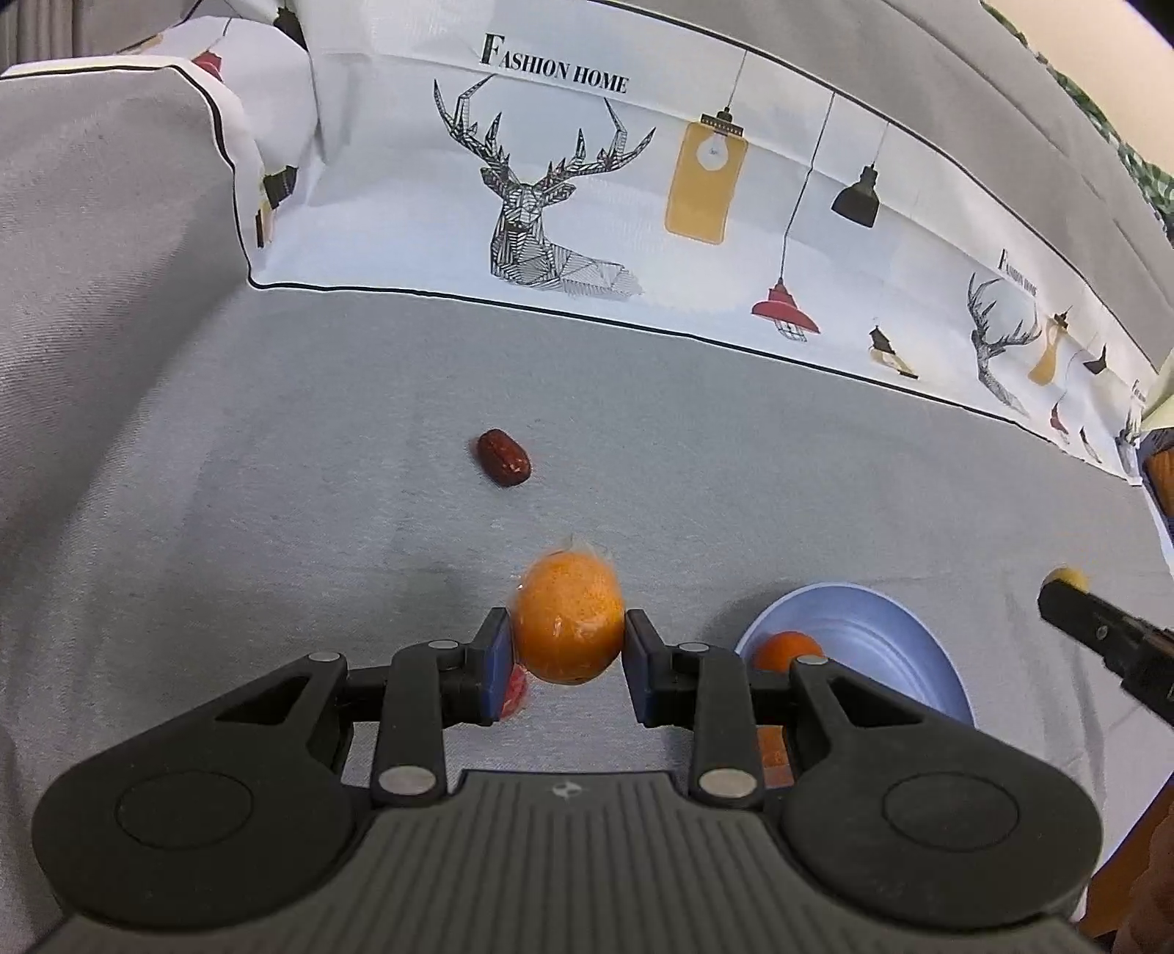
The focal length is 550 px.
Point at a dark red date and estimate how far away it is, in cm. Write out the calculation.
Location: (503, 459)
Opposite edges: (484, 433), (521, 482)
Apparent size = sqrt((521 - 484)**2 + (482 - 433)**2) = 61 px
True size ~ 3.2 cm
Depth = focal length * true size / apparent size = 550 * 3.2 / 61 = 28.9 cm
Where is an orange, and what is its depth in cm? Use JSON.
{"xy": [569, 607], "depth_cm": 13.8}
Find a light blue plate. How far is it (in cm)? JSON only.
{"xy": [866, 630], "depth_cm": 28.4}
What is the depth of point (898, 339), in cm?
51.8
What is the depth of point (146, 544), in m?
0.203
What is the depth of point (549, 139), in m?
0.389
